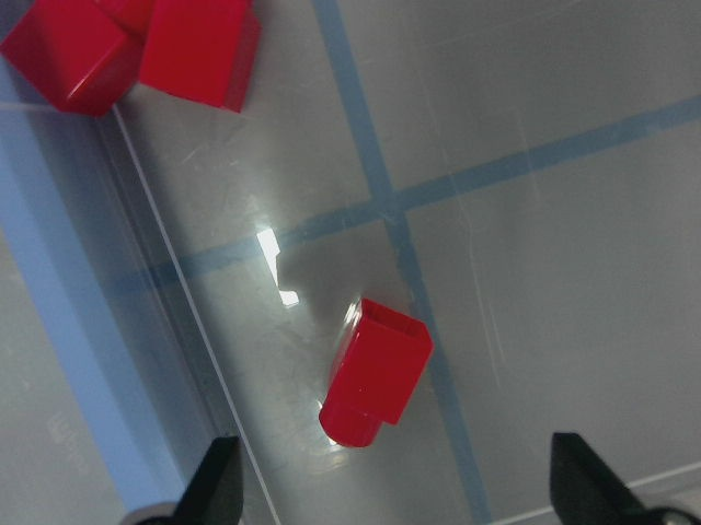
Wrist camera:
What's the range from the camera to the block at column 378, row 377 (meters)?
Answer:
About 0.204 meters
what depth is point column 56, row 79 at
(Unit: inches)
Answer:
About 7.0 inches
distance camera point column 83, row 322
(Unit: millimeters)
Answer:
About 181 millimeters
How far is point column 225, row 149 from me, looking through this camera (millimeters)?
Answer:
About 218 millimeters
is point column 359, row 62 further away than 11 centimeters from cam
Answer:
Yes
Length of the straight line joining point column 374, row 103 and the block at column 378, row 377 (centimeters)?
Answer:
About 11.5 centimeters
